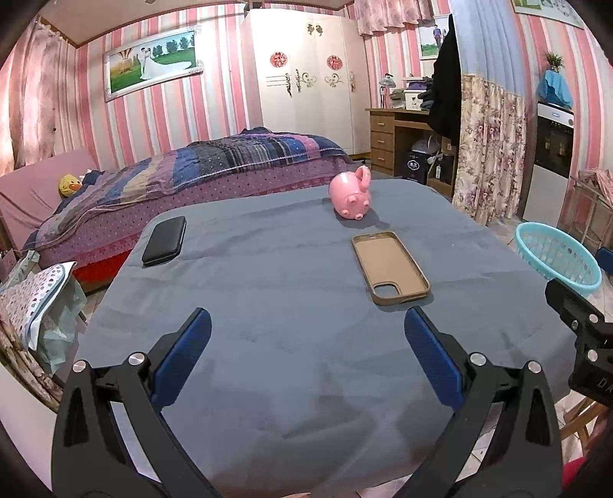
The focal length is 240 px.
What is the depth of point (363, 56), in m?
2.465
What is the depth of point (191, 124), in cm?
250.6
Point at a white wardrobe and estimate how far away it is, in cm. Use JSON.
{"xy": [303, 61], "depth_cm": 221.4}
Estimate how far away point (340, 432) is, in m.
0.142
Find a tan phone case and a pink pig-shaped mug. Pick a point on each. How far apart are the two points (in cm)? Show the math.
Tan phone case: pixel (386, 263), depth ~ 31.7 cm
Pink pig-shaped mug: pixel (348, 190), depth ~ 41.8 cm
Difference across the image ~ 12.9 cm
Depth difference = 41.8 - 31.7 = 10.1 cm
Distance = sqrt(difference across the image**2 + depth difference**2) = sqrt(12.9**2 + 10.1**2) = 16.4 cm
